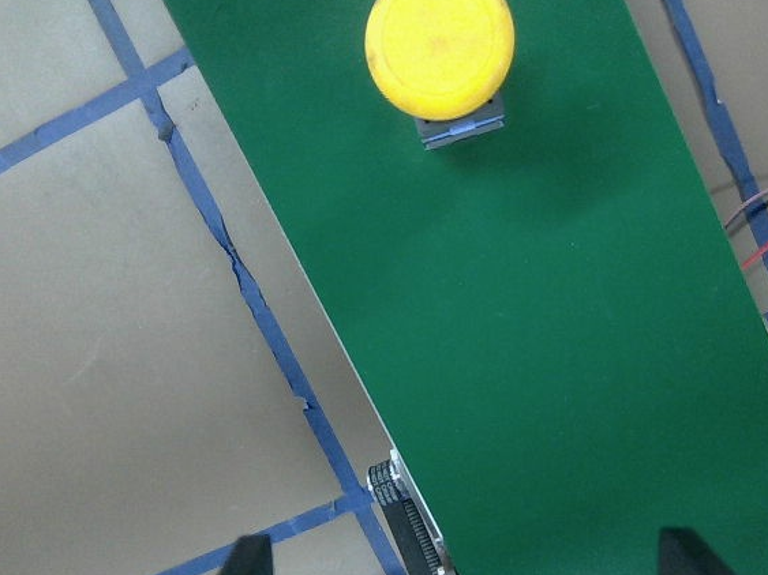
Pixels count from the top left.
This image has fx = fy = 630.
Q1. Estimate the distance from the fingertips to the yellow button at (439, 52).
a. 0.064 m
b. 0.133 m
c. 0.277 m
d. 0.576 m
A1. b.

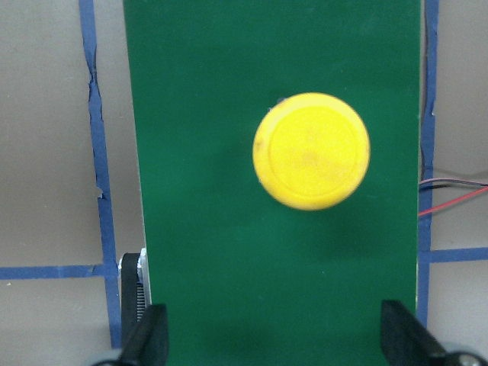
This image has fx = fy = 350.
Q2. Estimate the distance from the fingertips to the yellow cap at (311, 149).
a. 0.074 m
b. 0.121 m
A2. a.

